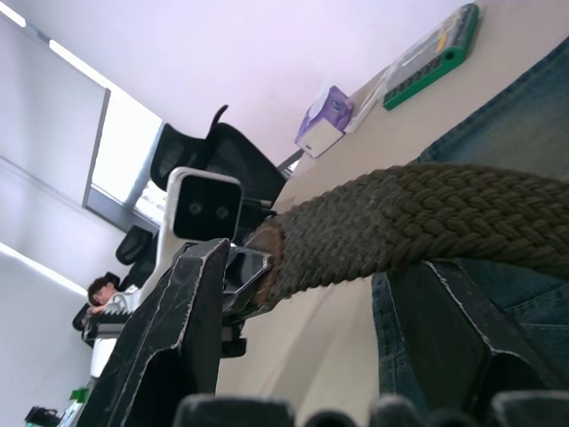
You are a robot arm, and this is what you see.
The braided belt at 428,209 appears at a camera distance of 7.7cm.
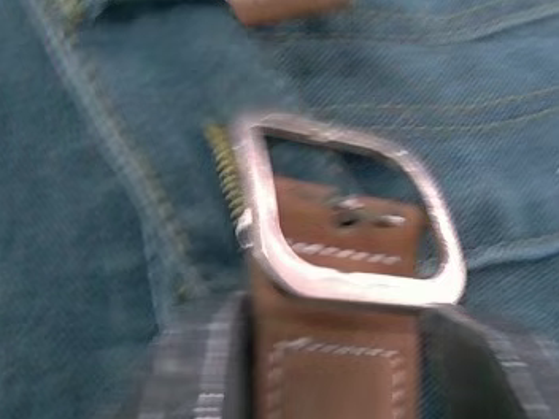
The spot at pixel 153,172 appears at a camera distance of 11.7cm.
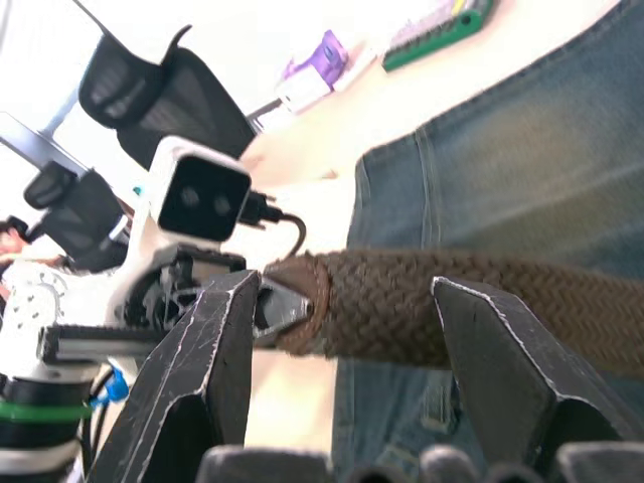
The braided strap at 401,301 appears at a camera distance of 10.9cm.
